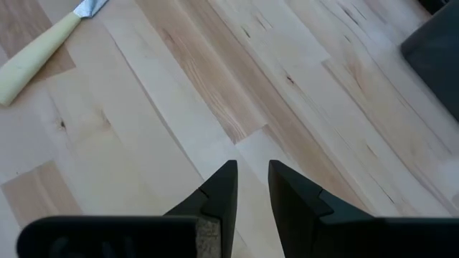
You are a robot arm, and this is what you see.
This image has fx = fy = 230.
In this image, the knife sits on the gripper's left.
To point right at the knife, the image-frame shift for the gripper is up.
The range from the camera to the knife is 206 mm.
